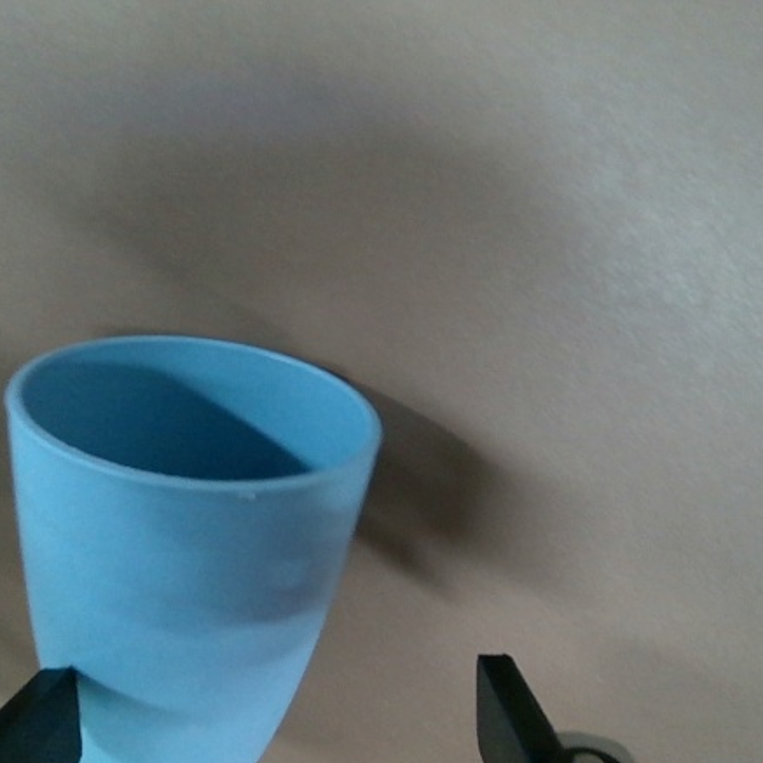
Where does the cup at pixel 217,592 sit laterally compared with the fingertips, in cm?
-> 1.0 centimetres left
